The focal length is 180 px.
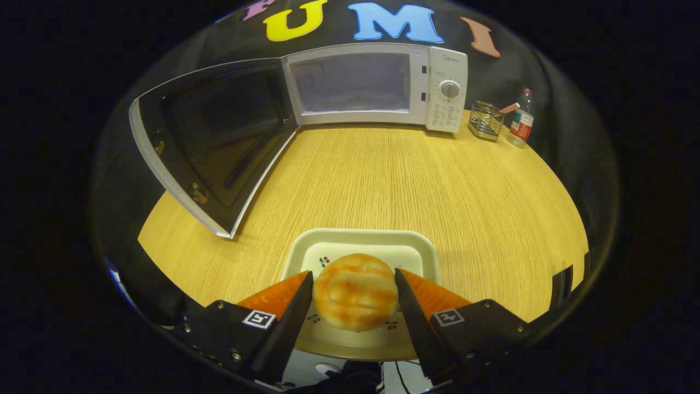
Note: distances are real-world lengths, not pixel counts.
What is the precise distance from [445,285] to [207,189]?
0.295 meters

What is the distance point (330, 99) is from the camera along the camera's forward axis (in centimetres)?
35.0

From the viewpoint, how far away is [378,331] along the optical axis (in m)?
0.125

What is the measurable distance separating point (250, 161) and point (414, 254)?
275mm

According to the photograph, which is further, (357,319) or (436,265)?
(436,265)

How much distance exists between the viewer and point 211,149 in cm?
15.8

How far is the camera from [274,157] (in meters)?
0.303

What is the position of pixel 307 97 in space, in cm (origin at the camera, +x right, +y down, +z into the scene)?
(-11.2, -28.8, 33.8)

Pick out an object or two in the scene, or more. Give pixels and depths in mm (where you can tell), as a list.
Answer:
- small wire basket (485, 120)
- plastic bottle (522, 118)
- pale square tray (361, 242): 192 mm
- white microwave (377, 84): 308 mm
- wooden table (415, 180): 256 mm

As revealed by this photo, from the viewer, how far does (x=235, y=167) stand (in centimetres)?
21.0

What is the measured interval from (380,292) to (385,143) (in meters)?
0.310

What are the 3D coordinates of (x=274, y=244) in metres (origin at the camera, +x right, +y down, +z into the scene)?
(-0.101, 0.059, 0.204)

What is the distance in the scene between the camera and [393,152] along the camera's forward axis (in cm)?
30.9

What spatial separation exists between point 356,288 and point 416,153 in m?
0.285

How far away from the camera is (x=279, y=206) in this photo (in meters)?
0.247

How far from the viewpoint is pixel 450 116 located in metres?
0.291

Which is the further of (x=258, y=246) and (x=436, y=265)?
(x=258, y=246)

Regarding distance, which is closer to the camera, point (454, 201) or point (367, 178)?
point (454, 201)
